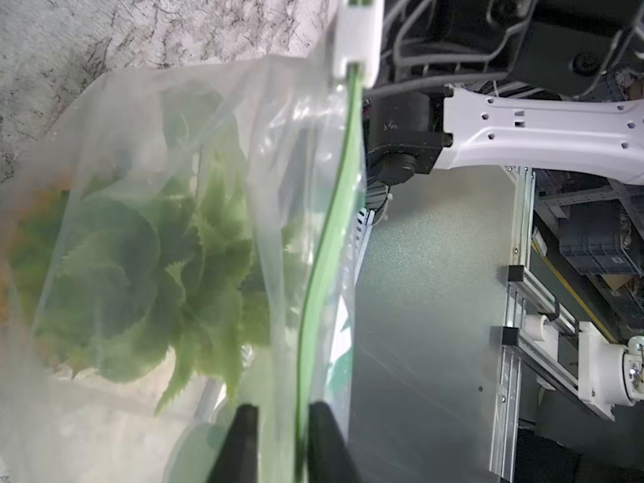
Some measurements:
the white slider seen at 357,32 left or right of hand = Right
the white slider seen at 357,32 camera distance = 3.0 in
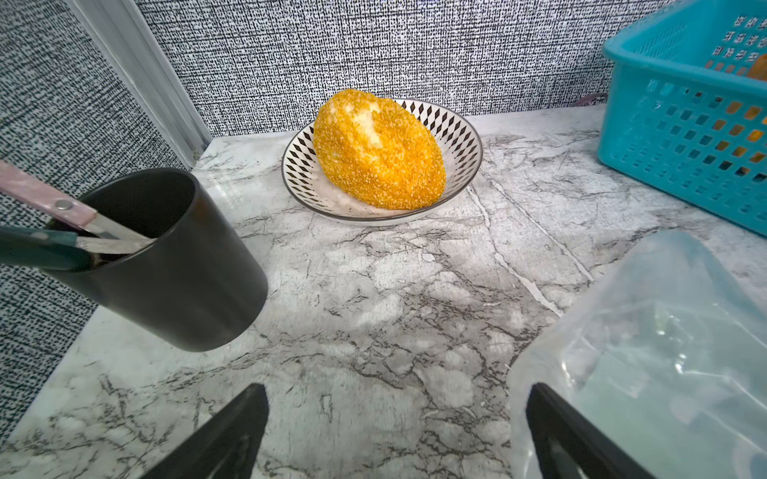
the zip-top bag seen at 664,352 left or right of hand = Right
the zip-top bag seen at 664,352 camera distance = 6.9 in
